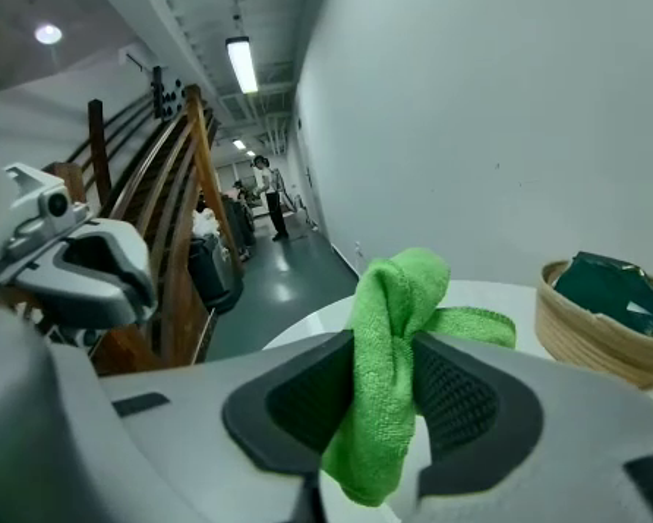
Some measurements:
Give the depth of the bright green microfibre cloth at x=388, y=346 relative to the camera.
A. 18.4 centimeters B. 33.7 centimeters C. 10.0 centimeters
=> C
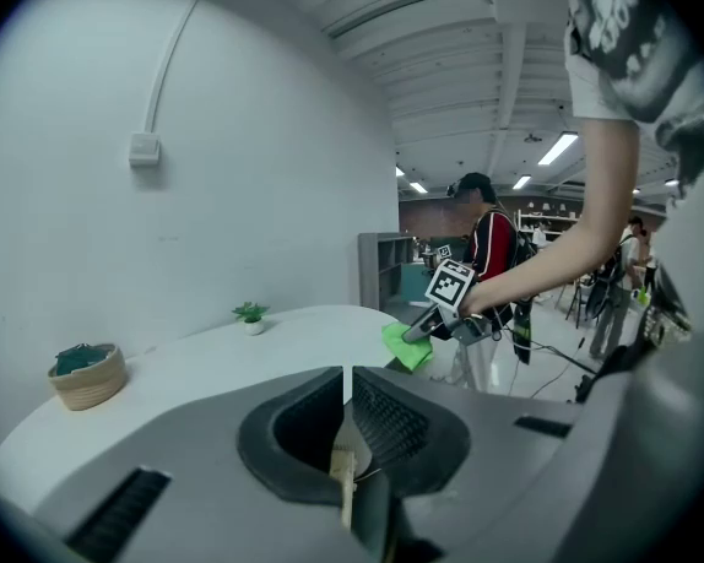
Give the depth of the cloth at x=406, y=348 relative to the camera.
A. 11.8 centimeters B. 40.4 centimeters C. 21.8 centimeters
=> B
